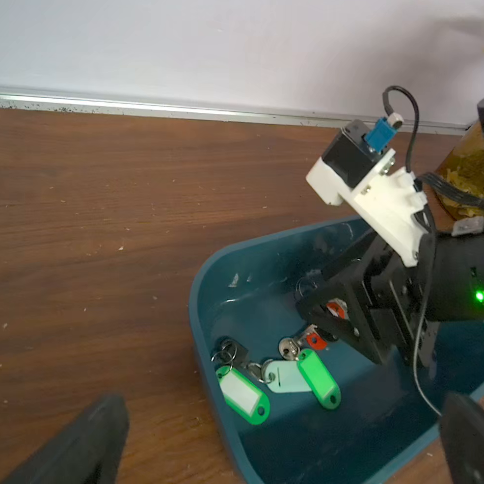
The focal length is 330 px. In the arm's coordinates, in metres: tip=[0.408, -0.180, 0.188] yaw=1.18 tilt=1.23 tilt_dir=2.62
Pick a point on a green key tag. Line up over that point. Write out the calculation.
Green key tag: pixel (317, 376)
Going straight down, the gripper lands at: (189, 476)
Gap right in the picture ~ 0.093 m
Gap up in the picture ~ 0.064 m
Picture right, in the arm's axes = (cos(yaw), sin(yaw)) = (cos(1.18), sin(1.18)) = (0.381, 0.925)
Picture up, in the arm's axes = (-sin(yaw), cos(yaw)) = (-0.925, 0.381)
Move = gap right * picture right + gap up * picture up = 0.093 * (0.381, 0.925) + 0.064 * (-0.925, 0.381) = (-0.024, 0.110) m
Goal = tip + move = (0.408, -0.180) + (-0.024, 0.110) = (0.384, -0.070) m
Length of the move = sqrt((-0.024)**2 + 0.110**2) = 0.113 m
Lined up to begin with (within 0.02 m)? 0.113 >= 0.02, so no
